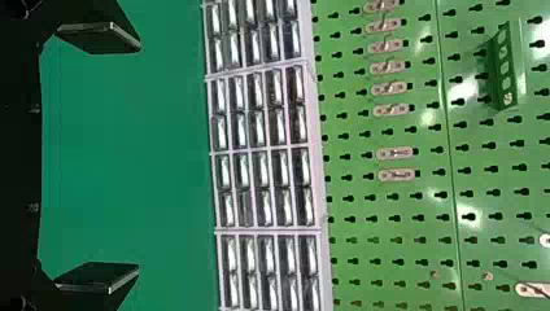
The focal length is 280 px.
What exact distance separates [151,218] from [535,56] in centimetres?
79.2

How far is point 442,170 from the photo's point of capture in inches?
24.07

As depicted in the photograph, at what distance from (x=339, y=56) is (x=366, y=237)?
1.460ft

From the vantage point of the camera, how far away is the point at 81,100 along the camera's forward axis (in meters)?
0.331

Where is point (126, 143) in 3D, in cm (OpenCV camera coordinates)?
(-21.2, -2.1, 39.5)

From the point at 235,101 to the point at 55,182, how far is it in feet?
1.165

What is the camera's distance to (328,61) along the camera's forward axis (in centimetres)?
68.6

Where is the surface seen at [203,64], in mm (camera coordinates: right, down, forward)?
(-160, -205, 610)

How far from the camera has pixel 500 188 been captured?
57.9cm

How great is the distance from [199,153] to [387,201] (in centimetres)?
43.3

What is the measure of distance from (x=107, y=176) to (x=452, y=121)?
0.660m

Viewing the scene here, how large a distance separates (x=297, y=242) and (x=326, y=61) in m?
0.435

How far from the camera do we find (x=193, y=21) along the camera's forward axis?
58.6cm

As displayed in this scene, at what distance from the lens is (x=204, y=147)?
0.588 metres

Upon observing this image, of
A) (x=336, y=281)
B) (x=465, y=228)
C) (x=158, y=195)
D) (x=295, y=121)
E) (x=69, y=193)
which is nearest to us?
(x=69, y=193)

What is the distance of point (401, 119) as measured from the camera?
0.636 m

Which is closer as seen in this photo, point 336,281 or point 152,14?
point 152,14

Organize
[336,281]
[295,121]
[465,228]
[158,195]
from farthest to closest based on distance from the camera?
[336,281]
[465,228]
[295,121]
[158,195]

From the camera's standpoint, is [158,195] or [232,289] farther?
[232,289]

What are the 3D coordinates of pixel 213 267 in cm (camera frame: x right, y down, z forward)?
(-13.1, 22.9, 58.4)

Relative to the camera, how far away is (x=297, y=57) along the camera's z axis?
1.813 ft

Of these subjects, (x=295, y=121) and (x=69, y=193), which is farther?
(x=295, y=121)

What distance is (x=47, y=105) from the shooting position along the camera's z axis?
0.294 meters
